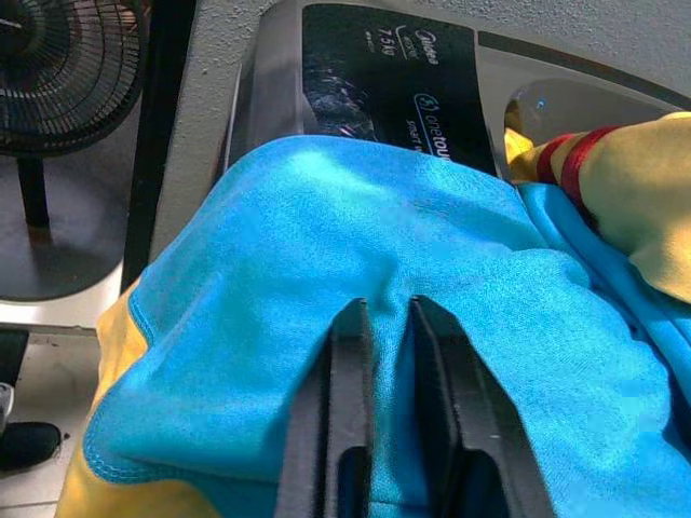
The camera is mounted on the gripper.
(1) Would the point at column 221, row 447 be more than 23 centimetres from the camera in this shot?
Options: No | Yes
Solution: No
